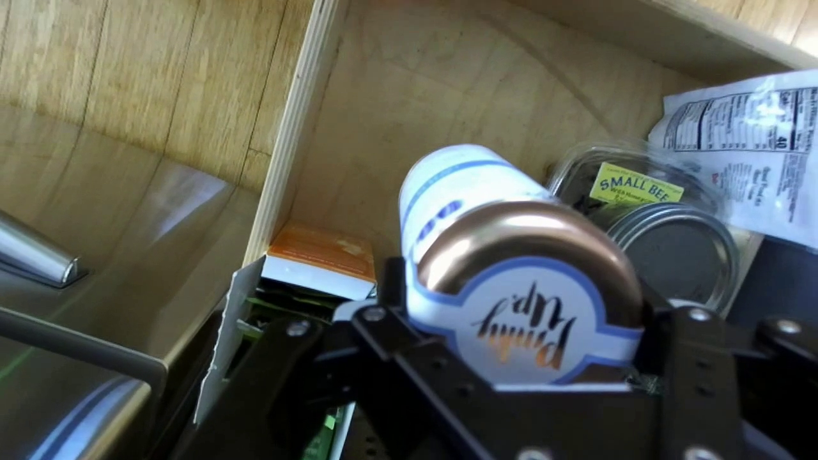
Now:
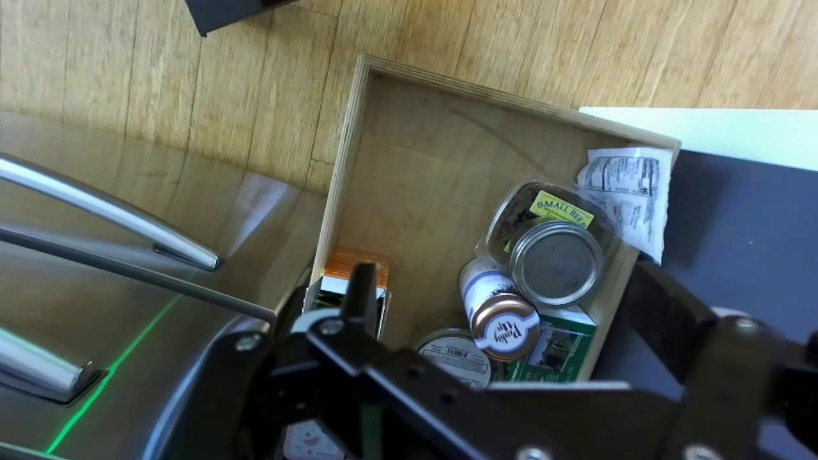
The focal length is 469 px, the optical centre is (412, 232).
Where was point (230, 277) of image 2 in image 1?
[96, 300]
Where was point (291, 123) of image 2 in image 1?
[226, 101]
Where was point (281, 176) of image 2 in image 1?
[209, 168]
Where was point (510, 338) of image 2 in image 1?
hidden
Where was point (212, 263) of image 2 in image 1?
[62, 274]
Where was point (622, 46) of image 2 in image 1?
hidden
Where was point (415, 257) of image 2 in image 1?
hidden
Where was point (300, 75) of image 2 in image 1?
[241, 41]
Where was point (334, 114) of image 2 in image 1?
[282, 94]
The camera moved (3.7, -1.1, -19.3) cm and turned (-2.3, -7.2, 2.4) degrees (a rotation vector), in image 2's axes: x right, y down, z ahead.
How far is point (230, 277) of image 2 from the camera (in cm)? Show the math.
Same point in image 1: (96, 300)
Lens distortion: small
Without the rotation = (96, 300) rotated by (2.3, 7.2, -2.4) degrees = (179, 288)
Disparity in x = 179 - 230 = -51 px
Pixels from centre = 179 - 412 = -233 px
Depth = (focal length × move right - pixels from centre × move ahead) / disparity = (469 × 3.7 - (-233) × (-19.3)) / (-51) = (1735.3 - 4496.9) / (-51) = -2761.6 / (-51) = 54.1 cm
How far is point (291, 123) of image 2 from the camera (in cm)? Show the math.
Same point in image 1: (226, 101)
Lens distortion: small
Without the rotation = (226, 101) rotated by (2.3, 7.2, -2.4) degrees = (284, 93)
Disparity in y = 93 - 123 = -30 px
Pixels from centre = 93 - 232 = -139 px
Depth = (focal length × move down - pixels from centre × move ahead) / disparity = (469 × (-1.1) - (-139) × (-19.3)) / (-30) = (-515.9 - 2682.7) / (-30) = -3198.6 / (-30) = 106.6 cm
